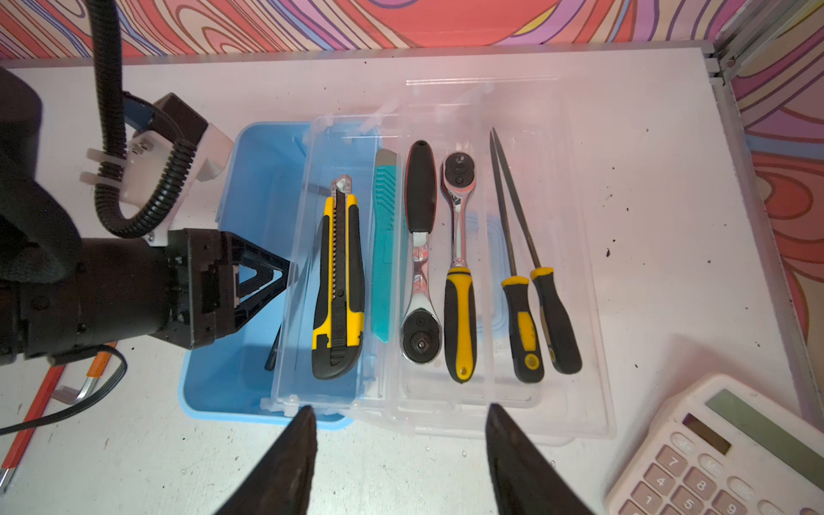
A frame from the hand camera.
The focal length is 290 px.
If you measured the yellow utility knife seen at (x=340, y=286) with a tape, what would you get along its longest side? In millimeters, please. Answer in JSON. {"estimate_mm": 160}
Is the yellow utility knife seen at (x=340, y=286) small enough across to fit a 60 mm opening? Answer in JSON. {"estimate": true}
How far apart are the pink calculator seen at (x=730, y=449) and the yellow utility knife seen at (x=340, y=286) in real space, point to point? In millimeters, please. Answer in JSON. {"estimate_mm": 328}
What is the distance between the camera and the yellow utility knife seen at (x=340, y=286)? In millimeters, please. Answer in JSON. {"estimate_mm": 233}
